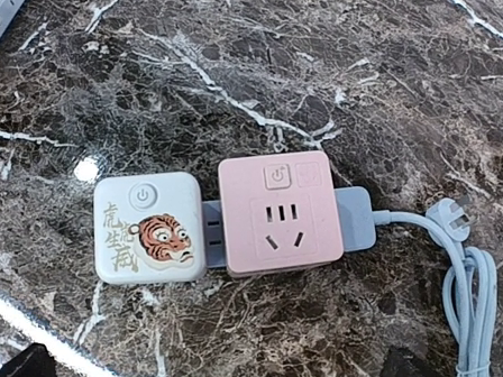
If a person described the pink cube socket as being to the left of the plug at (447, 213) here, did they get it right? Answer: yes
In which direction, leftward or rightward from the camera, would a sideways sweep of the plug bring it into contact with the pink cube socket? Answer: leftward
